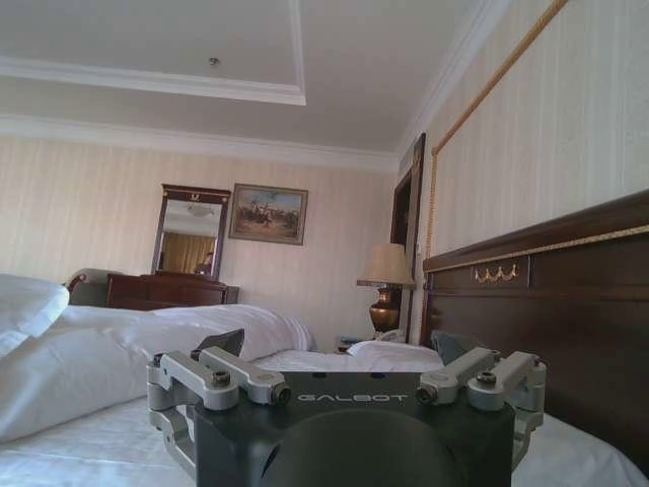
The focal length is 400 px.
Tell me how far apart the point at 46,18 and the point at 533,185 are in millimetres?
3315

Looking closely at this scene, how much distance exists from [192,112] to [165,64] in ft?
2.03

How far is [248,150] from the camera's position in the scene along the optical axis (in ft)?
14.36

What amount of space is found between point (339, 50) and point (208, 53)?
3.458 feet

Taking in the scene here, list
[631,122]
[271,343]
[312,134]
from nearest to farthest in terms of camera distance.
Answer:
[631,122], [271,343], [312,134]

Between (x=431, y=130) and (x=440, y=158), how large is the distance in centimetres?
43.9

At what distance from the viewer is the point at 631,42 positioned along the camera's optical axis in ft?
3.23

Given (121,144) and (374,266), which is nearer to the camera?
(374,266)

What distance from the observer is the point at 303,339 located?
2270 mm

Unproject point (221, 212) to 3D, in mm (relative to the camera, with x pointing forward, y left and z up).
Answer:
(4261, 1062, 363)

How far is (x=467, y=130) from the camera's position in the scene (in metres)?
2.15

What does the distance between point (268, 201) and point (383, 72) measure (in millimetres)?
1939

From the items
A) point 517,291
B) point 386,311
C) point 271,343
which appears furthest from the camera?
point 386,311

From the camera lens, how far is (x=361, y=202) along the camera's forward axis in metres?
4.32

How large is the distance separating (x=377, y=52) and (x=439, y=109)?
596 millimetres

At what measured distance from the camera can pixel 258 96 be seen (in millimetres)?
3408

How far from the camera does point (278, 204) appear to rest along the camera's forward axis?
430.4 cm

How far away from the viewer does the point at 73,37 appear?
9.665 ft

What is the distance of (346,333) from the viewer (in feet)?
13.55

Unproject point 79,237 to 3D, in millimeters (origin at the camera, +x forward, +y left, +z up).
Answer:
(4248, 2597, 92)

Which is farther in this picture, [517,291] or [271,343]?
[271,343]

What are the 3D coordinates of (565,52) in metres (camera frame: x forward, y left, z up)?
(1.271, -0.788, 0.626)

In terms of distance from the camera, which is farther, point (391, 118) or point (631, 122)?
point (391, 118)
